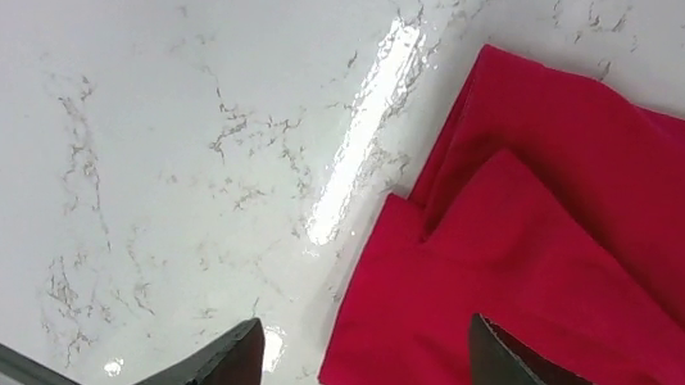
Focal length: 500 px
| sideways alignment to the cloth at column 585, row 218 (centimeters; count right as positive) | 9.4 |
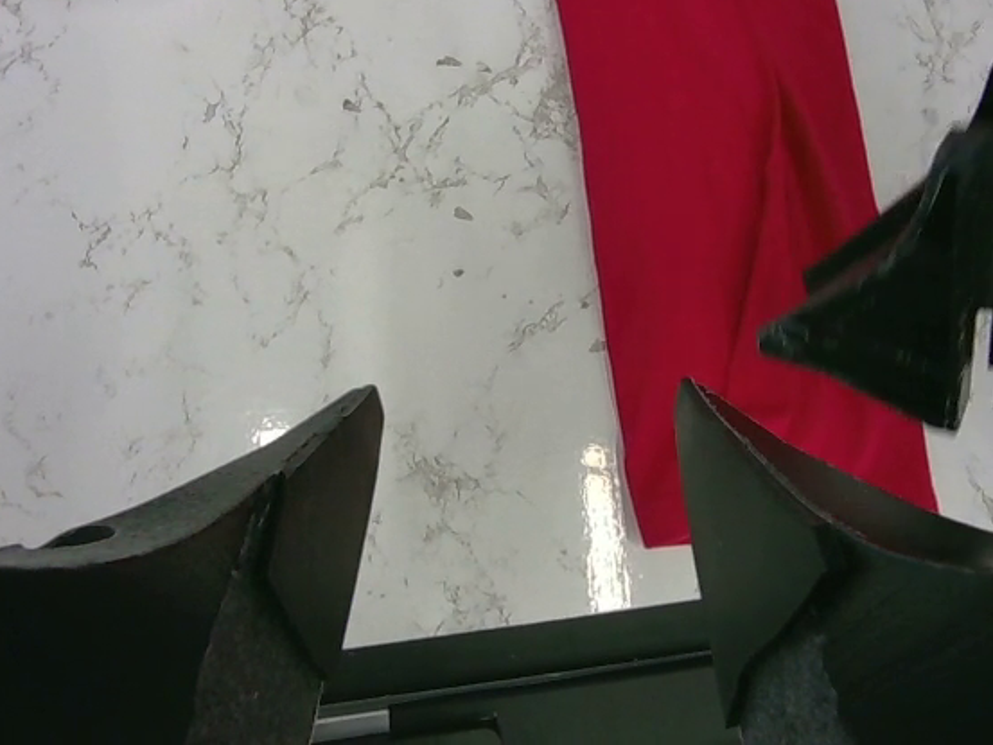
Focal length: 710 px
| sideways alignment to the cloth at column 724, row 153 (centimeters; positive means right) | 11.7 |
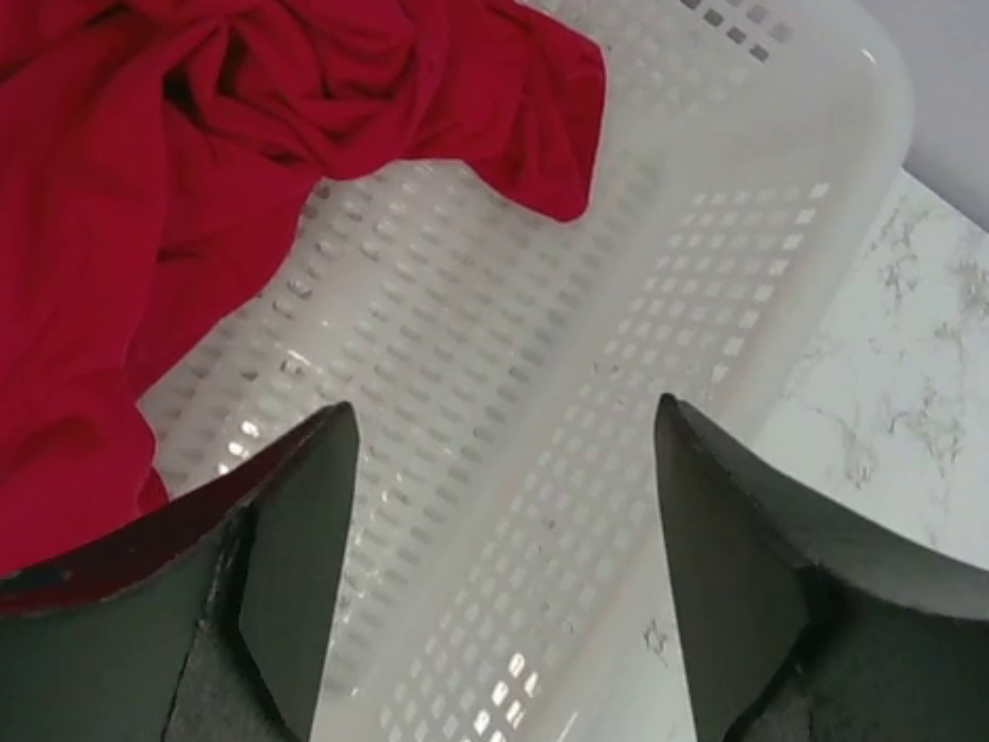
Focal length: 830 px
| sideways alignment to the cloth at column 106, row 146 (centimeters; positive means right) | -10.7 |
